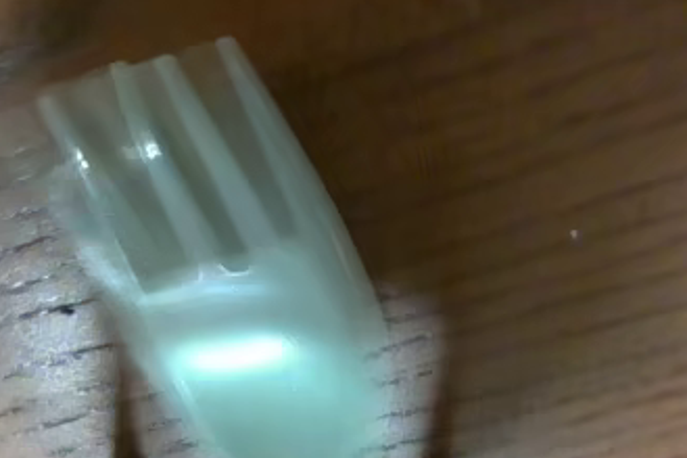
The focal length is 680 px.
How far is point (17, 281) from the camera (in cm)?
7.8
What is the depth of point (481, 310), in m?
0.08
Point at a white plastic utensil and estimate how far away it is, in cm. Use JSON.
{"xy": [186, 191], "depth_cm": 6.9}
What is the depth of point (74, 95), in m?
0.07
